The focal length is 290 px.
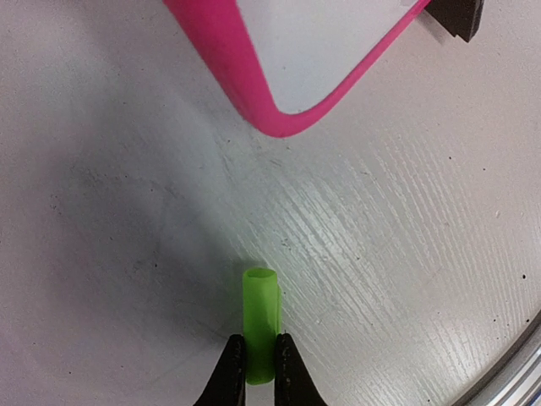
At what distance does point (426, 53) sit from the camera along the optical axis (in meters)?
0.097

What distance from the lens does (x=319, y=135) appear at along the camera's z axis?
96mm

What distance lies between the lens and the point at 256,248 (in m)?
0.097

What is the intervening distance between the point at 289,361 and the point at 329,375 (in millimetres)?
44

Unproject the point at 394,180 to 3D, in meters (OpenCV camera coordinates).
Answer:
(0.049, -0.006, 0.100)

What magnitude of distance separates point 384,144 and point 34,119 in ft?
0.448

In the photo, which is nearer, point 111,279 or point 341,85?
point 341,85

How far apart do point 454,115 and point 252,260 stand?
0.334ft

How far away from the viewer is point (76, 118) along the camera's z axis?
3.48 inches

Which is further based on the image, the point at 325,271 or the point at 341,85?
the point at 325,271

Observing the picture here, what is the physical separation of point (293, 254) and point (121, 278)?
0.063 meters

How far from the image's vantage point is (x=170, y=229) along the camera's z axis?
9.4cm

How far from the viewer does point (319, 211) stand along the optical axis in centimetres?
9.8

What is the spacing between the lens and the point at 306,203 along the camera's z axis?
9.7 cm

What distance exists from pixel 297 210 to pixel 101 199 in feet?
0.227

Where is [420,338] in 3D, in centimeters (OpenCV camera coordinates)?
(7.1, 6.4, 10.6)

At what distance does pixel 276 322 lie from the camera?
0.087 meters

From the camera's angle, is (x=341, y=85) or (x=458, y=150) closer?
(x=341, y=85)

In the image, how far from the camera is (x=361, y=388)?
10.5 centimetres

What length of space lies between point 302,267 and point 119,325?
0.242 ft

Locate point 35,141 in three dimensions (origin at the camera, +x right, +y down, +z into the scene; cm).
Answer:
(-8.9, -2.2, 8.7)
